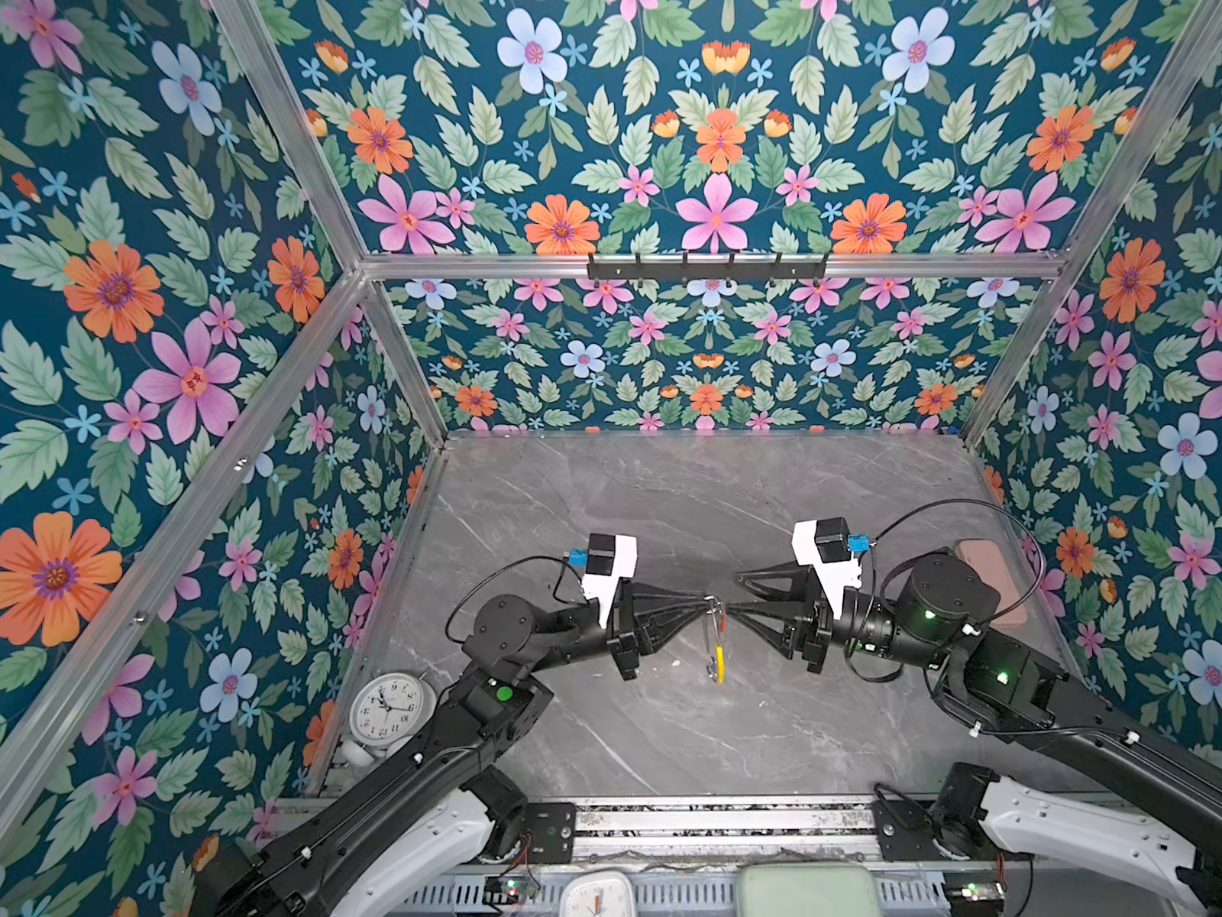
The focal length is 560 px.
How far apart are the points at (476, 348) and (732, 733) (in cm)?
84.2
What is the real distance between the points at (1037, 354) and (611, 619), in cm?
98.2
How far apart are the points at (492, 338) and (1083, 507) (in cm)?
110.1
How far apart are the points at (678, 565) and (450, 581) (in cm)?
41.2
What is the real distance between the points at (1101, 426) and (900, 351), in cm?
36.4
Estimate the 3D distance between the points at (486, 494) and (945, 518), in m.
0.914
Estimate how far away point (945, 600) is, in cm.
45.3
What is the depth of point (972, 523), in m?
1.092
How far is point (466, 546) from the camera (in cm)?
106.2
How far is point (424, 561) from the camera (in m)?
1.041
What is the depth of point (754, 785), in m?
0.799
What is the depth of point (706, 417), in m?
1.237
